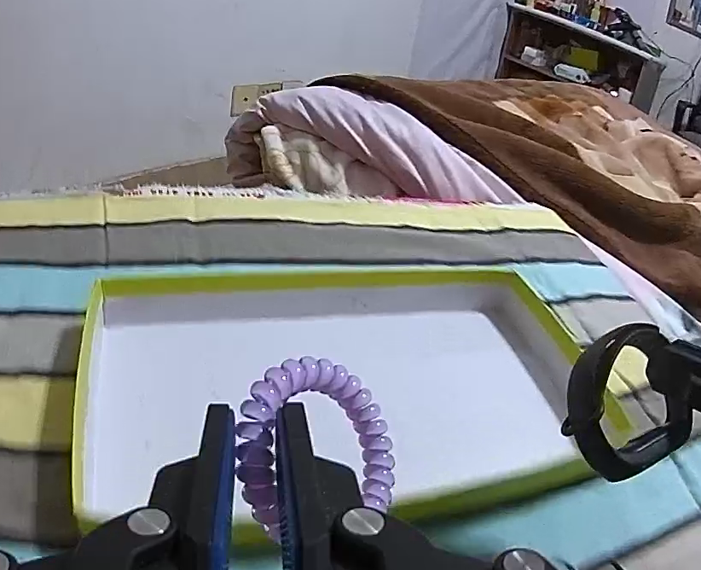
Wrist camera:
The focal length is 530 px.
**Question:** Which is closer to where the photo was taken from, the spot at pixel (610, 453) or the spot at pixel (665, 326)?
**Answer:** the spot at pixel (610, 453)

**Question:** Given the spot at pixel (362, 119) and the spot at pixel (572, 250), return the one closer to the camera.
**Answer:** the spot at pixel (572, 250)

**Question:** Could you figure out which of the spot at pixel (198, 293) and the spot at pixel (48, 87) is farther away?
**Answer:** the spot at pixel (48, 87)

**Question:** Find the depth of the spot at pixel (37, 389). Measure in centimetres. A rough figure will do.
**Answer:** around 23 cm

